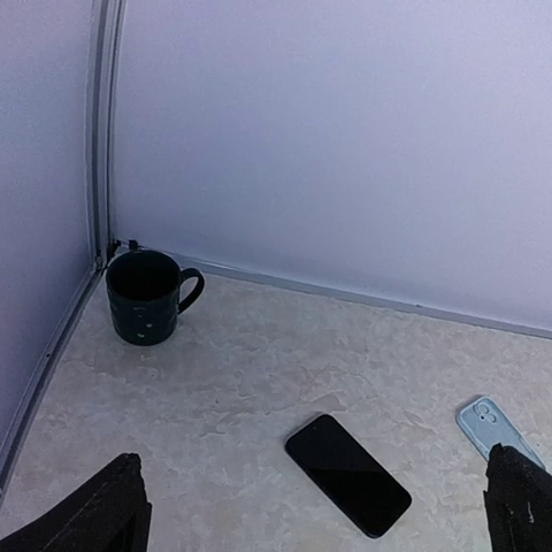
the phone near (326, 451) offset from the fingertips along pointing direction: 22.9 centimeters
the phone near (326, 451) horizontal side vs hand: Right
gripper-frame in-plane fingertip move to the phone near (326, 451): Right by 1.7 centimeters, then down by 26.9 centimeters
